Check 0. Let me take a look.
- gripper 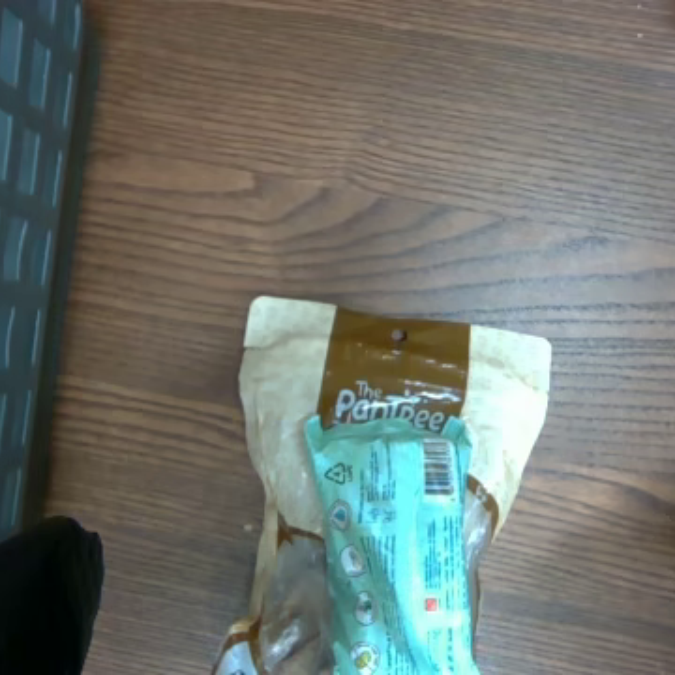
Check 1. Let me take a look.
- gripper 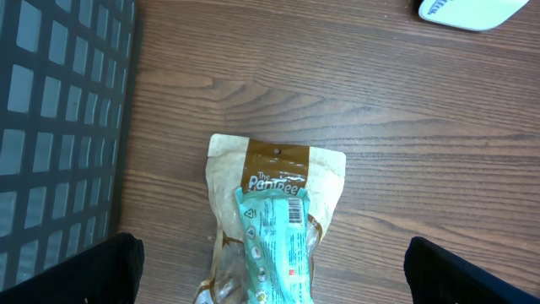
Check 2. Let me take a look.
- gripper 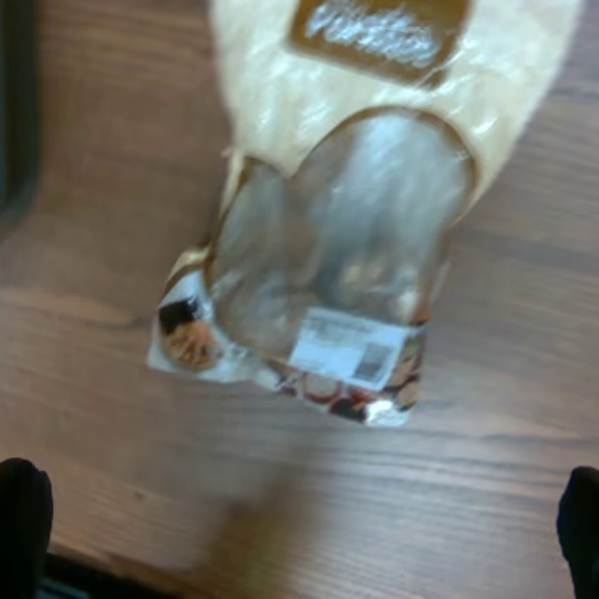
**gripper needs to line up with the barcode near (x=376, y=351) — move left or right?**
right

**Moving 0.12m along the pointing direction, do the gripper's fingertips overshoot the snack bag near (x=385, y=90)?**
No

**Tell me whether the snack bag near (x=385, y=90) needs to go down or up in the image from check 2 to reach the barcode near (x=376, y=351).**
down

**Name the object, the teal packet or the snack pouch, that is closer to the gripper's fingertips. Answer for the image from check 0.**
teal packet

